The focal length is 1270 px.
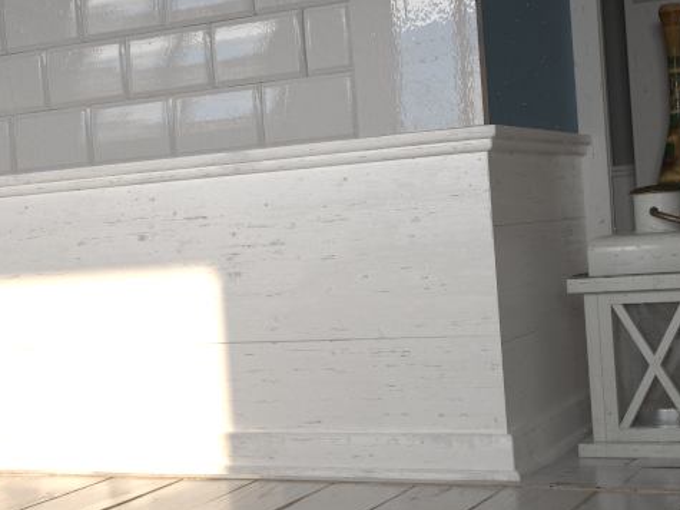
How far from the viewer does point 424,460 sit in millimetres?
2184

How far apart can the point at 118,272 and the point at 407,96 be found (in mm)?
703

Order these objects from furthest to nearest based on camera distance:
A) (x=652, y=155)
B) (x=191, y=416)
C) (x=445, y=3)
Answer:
1. (x=652, y=155)
2. (x=191, y=416)
3. (x=445, y=3)

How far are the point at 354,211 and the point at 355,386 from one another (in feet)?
1.02

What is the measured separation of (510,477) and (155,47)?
102 cm

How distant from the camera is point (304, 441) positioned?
7.51ft

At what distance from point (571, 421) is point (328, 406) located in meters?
0.48

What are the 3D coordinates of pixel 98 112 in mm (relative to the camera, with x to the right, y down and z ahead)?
(-463, -273, 2444)

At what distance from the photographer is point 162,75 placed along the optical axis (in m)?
2.37

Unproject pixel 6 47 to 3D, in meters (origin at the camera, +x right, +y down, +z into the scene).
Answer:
(-0.66, -0.41, 2.54)

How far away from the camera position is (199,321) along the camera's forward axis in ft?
7.86

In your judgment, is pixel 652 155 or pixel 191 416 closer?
pixel 191 416

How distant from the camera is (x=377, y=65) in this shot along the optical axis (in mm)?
2172

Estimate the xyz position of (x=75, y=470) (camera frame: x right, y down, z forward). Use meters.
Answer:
(-0.52, 0.43, 2.52)

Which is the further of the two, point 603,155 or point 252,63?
point 603,155

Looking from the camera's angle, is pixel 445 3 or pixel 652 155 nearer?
pixel 445 3

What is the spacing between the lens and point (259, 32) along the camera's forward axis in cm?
227

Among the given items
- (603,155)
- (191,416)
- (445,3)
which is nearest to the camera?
(445,3)

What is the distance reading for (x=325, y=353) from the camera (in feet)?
7.47

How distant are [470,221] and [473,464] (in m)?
0.41

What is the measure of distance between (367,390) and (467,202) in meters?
0.38

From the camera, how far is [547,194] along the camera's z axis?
239 centimetres

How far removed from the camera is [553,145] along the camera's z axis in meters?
2.40
